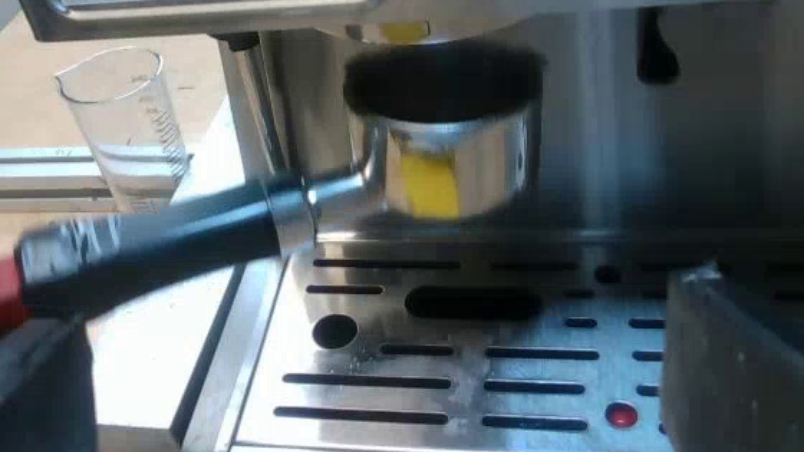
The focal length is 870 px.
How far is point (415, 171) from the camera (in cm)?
25.6
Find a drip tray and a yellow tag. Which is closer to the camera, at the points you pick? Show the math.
Drip tray: pixel (483, 363), depth ≈ 34.0 cm
Yellow tag: pixel (428, 174), depth ≈ 25.5 cm
Compare the depths: 25.5 < 34.0
Answer: yellow tag
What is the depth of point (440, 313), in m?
0.364
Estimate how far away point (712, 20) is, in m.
0.315
